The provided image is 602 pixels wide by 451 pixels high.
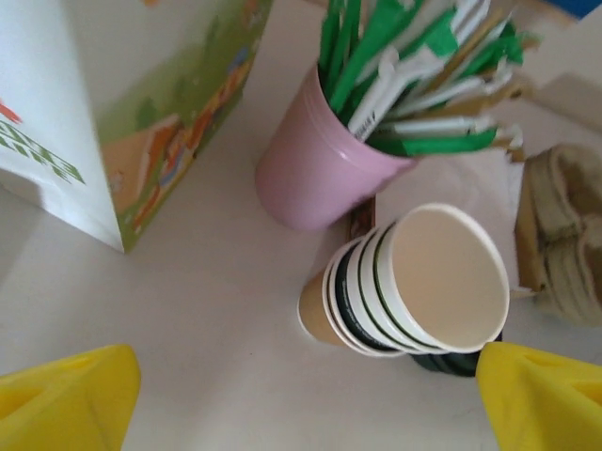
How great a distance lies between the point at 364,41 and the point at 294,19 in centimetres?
31.8

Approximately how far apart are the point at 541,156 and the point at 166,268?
0.451m

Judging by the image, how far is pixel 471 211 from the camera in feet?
1.424

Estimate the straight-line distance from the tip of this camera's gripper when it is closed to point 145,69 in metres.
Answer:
0.132

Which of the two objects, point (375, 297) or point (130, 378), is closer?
point (130, 378)

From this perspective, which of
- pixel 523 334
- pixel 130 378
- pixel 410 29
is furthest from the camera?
pixel 523 334

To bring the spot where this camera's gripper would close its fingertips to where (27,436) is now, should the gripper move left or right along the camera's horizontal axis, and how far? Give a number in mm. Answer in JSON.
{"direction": "left", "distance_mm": 46}

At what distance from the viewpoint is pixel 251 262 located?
0.348m

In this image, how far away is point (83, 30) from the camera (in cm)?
10.2

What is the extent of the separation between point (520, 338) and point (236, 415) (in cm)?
34.4

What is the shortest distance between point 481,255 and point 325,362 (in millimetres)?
180

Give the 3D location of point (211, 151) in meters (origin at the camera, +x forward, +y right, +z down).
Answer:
(0.368, -0.090, -0.073)

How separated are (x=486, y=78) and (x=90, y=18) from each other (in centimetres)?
21.7

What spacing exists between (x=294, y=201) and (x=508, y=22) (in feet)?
0.651

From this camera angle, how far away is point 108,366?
0.269 ft

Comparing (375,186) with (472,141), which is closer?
(472,141)

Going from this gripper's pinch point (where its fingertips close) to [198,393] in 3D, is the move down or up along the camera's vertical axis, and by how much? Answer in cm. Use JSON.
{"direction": "down", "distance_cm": 10.1}

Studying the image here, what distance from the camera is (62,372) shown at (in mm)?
76

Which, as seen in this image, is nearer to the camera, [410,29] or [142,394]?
[410,29]

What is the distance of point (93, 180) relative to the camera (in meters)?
0.191

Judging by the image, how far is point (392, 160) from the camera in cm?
24.5

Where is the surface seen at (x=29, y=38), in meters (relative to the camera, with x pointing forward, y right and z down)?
(0.108, -0.080, -0.055)

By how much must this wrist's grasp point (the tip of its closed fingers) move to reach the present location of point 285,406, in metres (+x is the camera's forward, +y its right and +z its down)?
(0.225, -0.016, 0.122)

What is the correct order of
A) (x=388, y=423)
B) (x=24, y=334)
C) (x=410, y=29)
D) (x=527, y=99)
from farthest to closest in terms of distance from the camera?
(x=527, y=99) > (x=388, y=423) > (x=24, y=334) > (x=410, y=29)

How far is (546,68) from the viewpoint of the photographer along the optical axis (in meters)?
0.552

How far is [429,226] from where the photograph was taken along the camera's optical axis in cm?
22.7

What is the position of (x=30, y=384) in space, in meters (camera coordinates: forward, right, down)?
(0.072, -0.053, 0.031)
